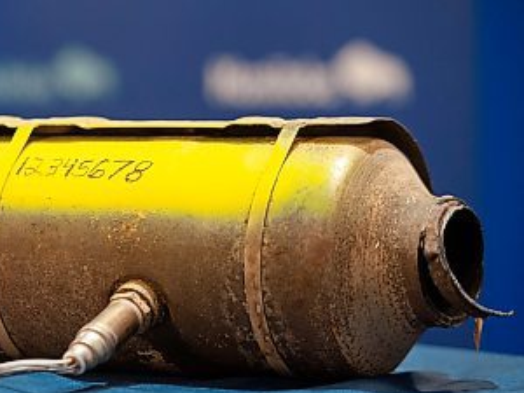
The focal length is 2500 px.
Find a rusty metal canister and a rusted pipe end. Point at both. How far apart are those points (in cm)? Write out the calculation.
Rusty metal canister: pixel (182, 233), depth ≈ 118.1 cm
Rusted pipe end: pixel (453, 264), depth ≈ 123.1 cm
Offset in the image plane ≈ 13.6 cm
Depth offset = 123.1 - 118.1 = 5.0 cm
Total distance = sqrt(offset in the image plane^2 + depth offset^2) = sqrt(13.6^2 + 5.0^2) = 14.5 cm
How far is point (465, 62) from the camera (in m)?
1.56
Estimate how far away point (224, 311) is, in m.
1.17
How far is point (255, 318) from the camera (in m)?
1.16
